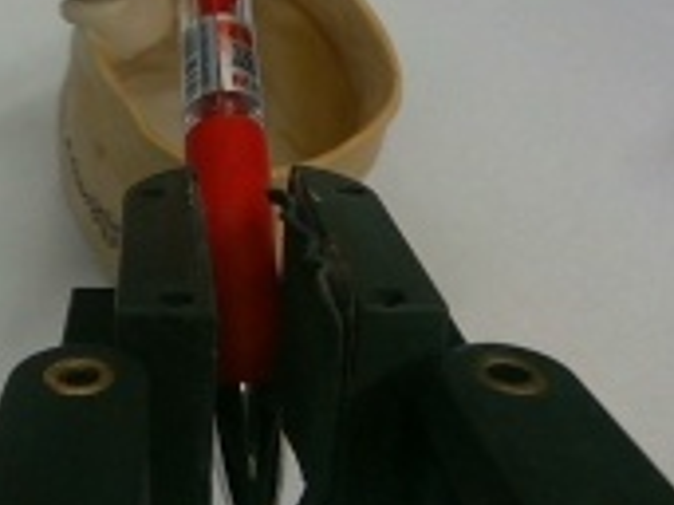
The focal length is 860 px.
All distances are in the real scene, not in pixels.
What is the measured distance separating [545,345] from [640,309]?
0.113 feet

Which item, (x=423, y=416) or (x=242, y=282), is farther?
(x=242, y=282)

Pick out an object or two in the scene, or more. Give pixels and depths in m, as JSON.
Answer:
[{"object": "tan pot", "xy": [313, 104], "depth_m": 0.227}, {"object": "red pen", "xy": [218, 76], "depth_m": 0.122}]

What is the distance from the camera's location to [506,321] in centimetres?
26.2

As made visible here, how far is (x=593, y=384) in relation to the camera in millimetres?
260

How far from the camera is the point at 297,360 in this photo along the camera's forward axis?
94 millimetres

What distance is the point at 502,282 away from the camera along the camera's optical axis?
0.269m

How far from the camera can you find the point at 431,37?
0.312 m

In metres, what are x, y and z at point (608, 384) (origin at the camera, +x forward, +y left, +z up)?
(0.261, -0.074, -0.037)

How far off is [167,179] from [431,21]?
0.226 m

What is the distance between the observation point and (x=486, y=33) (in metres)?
0.320

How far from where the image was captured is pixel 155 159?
173mm

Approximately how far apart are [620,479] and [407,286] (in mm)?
26

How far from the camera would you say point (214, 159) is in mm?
112

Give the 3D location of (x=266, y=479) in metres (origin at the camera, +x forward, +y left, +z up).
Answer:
(0.095, 0.008, -0.025)

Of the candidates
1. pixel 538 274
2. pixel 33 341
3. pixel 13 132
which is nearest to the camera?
pixel 33 341

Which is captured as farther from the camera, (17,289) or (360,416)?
(17,289)
